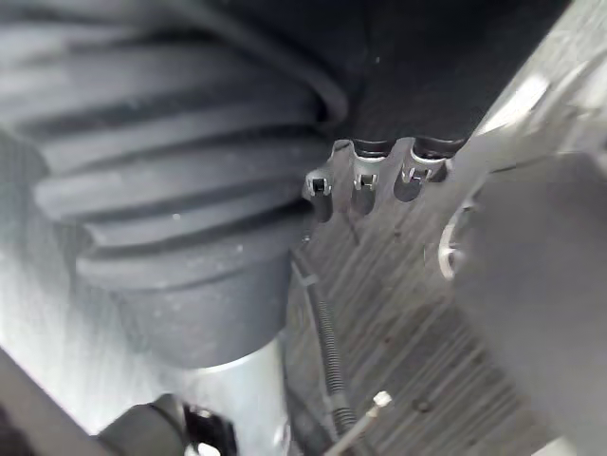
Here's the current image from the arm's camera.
depth of the spot at pixel x=108, y=220: 5.7 centimetres.
direct distance the spot at pixel x=239, y=278–the spot at pixel x=252, y=351: 3.2 centimetres.
further back: the spot at pixel x=252, y=351 or the spot at pixel x=178, y=229: The spot at pixel x=252, y=351.
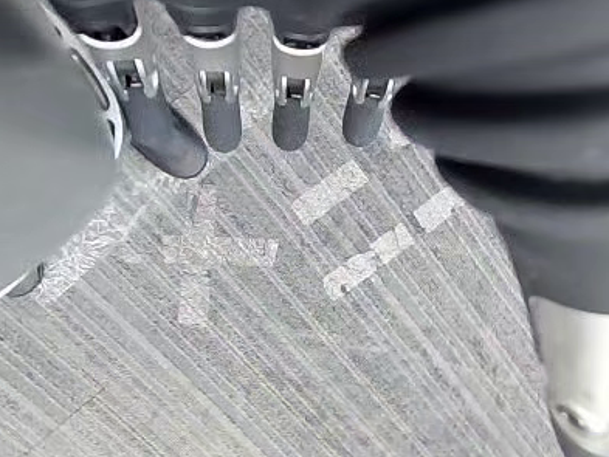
depth of the spot at pixel x=259, y=264: 65.5 centimetres.
direct distance the spot at pixel x=319, y=453–the spot at pixel x=561, y=343: 74.5 centimetres.
further back: the spot at pixel x=319, y=453 or the spot at pixel x=519, y=259: The spot at pixel x=319, y=453.
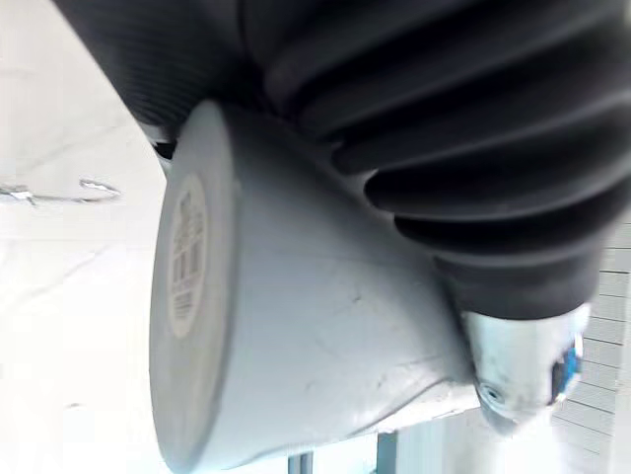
depth of the spot at pixel x=185, y=194: 8.0 centimetres.
direct distance the spot at pixel x=383, y=211–the spot at pixel x=352, y=186: 1.0 centimetres.
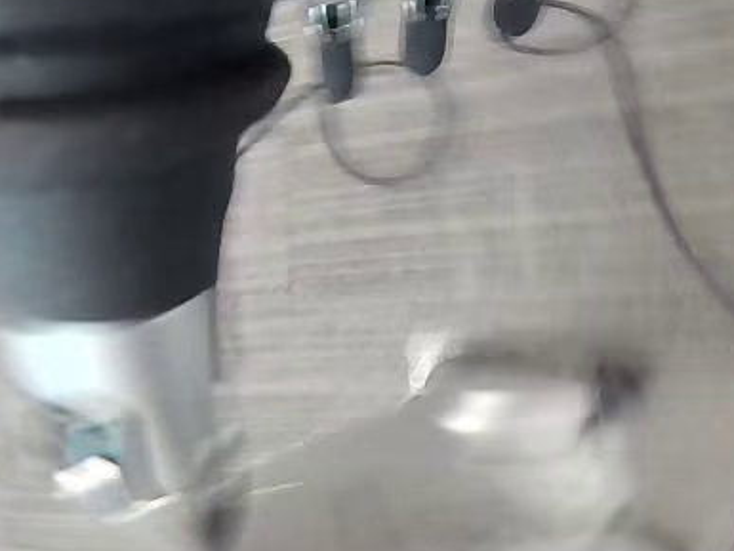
depth of the spot at pixel x=319, y=155: 68.7 centimetres.
direct distance the spot at pixel x=294, y=121–the spot at pixel x=107, y=27: 67.7 centimetres.
